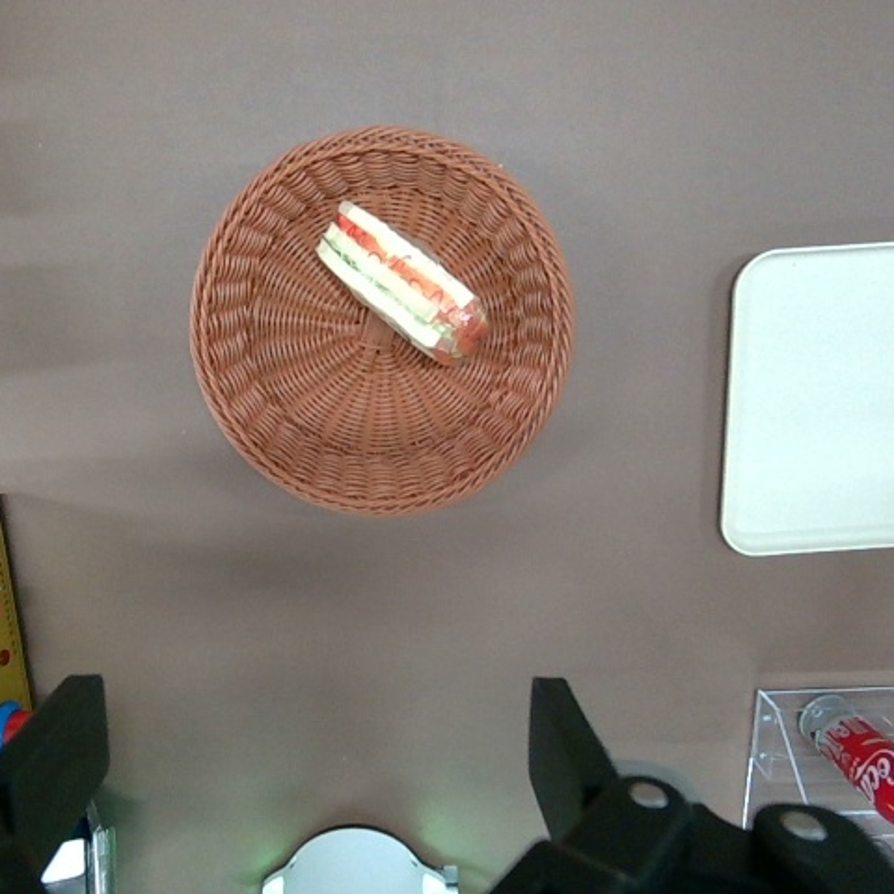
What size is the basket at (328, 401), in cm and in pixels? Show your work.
True span: about 29.1 cm
Opposite edges: (382, 127), (382, 514)
Span in the image = 514 - 127 = 387 px
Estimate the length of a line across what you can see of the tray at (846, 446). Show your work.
True span: about 26.4 cm
Opposite edges: (844, 246), (844, 548)
Span in the image = 548 - 246 = 302 px
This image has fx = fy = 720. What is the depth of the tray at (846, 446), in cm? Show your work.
Distance = focal length * true span / span in the image = 720 * 26.4 / 302 = 62.9 cm
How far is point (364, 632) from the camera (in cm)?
67.3
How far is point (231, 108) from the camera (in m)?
0.563
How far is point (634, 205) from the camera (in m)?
0.580
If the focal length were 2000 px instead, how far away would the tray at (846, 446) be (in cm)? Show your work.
Distance = focal length * true span / span in the image = 2000 * 26.4 / 302 = 174.8 cm
